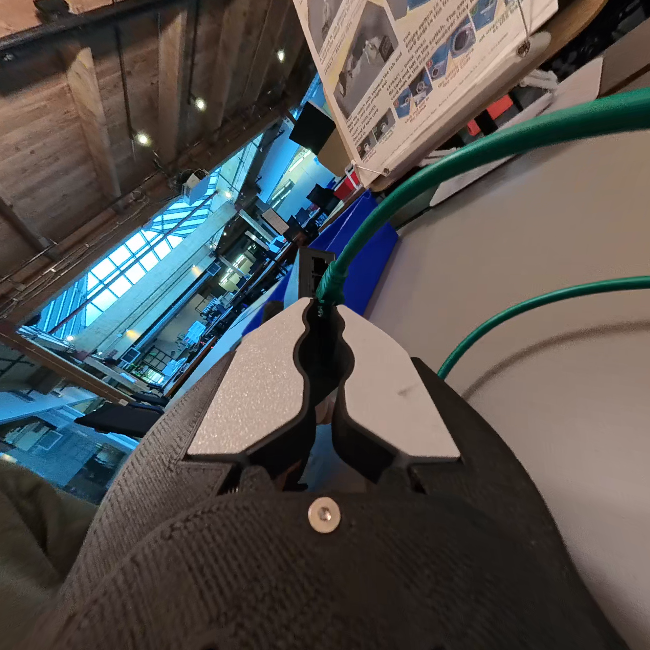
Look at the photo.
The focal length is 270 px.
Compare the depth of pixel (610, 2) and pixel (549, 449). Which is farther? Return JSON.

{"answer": "pixel (610, 2)"}

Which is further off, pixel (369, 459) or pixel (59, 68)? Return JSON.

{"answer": "pixel (59, 68)"}

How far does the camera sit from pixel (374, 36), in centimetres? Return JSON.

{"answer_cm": 37.5}

